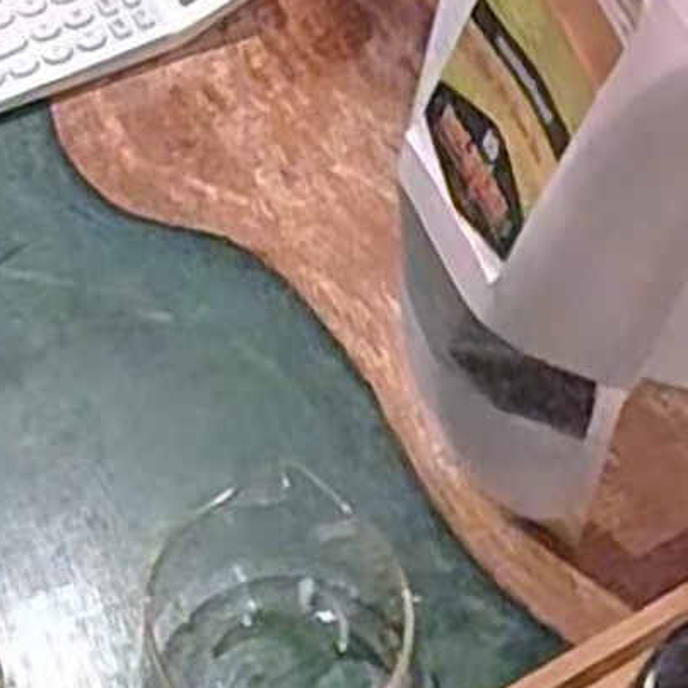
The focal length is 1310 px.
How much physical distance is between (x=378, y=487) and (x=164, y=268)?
15.4 centimetres

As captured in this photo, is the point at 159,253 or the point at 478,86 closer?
the point at 478,86

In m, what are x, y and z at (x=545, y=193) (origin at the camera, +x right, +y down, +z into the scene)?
(0.062, -0.047, 0.420)

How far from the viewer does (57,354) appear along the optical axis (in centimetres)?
61.5

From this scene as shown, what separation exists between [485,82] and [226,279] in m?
0.220

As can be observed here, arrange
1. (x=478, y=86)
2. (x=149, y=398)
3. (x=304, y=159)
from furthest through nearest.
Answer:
(x=304, y=159)
(x=149, y=398)
(x=478, y=86)

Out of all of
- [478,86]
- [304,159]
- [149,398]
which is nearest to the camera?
[478,86]

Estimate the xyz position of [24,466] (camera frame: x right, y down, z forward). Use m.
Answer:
(-0.141, 0.055, 0.578)

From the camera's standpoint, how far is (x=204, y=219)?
25.96 inches

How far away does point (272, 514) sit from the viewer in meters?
0.552

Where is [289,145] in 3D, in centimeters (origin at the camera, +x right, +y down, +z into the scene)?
(-2.8, -10.3, 68.1)

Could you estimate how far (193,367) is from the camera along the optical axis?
61.1cm

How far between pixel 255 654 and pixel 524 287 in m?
0.189

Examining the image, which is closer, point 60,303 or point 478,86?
point 478,86

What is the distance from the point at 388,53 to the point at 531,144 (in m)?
0.306

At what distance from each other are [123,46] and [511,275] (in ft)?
1.111

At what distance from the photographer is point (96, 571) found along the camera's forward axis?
55.2 centimetres

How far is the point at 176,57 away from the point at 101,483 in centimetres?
25.7

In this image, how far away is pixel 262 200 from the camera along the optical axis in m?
0.665

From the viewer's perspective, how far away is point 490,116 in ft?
1.494

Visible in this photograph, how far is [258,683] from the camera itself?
52.9 centimetres

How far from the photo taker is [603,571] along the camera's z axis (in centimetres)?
56.8
